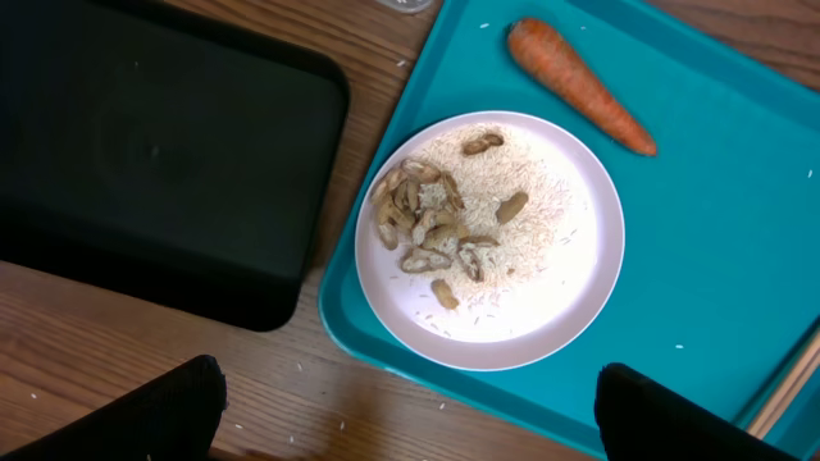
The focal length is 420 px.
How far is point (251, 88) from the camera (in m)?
0.284
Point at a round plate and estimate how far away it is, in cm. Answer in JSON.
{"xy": [477, 354], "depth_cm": 31.6}
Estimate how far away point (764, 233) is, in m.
0.307
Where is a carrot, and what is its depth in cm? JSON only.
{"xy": [545, 55], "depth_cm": 25.5}
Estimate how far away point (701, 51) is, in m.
0.270
